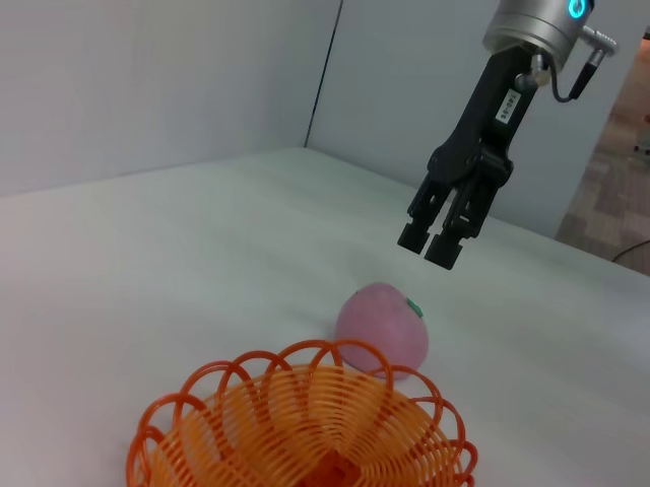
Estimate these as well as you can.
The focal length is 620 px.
Q1. Has the spot at pixel (187,326) got more than 200 mm of space between it and the camera? (yes/no)
A1. yes

Q2. Has the spot at pixel (107,330) got more than 900 mm of space between it and the camera? (yes/no)
A2. no

Q3. Has the spot at pixel (70,270) got more than 200 mm of space between it and the camera? (yes/no)
A3. yes

